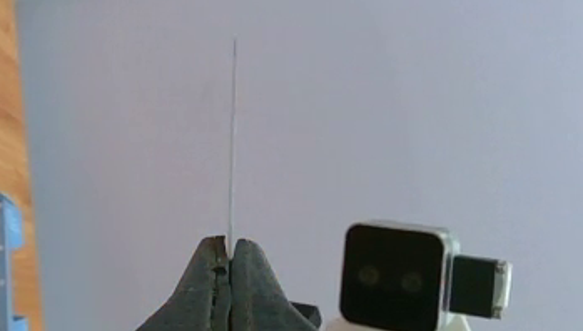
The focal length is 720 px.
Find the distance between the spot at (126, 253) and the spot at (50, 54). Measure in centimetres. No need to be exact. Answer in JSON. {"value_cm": 26}
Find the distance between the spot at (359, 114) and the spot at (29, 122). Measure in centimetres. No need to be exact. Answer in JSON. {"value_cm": 38}
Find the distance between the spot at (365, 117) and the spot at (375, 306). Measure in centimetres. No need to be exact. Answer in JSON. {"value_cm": 54}
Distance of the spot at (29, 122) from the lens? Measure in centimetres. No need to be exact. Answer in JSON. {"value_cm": 83}
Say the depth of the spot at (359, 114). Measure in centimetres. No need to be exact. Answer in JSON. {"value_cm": 82}
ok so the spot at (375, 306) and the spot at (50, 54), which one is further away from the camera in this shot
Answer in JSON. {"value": "spot at (50, 54)"}
